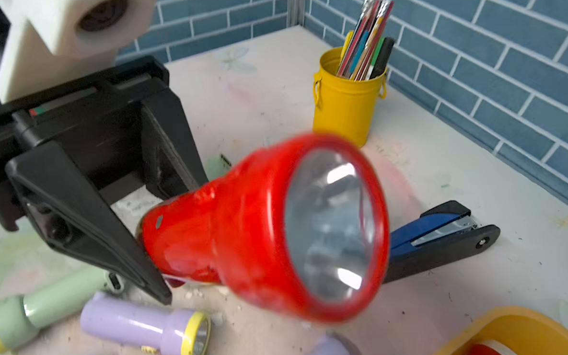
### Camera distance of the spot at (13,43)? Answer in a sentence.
The distance from the camera to the spot at (13,43) is 4.2 inches.

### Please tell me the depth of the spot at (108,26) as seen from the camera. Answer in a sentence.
Judging by eye, the spot at (108,26) is 4.0 inches from the camera.

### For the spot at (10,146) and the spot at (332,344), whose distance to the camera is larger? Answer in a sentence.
Between the spot at (10,146) and the spot at (332,344), the greater distance from the camera belongs to the spot at (332,344).

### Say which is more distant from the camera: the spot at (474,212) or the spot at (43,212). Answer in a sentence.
Given the spot at (474,212) and the spot at (43,212), the farther one from the lens is the spot at (474,212).

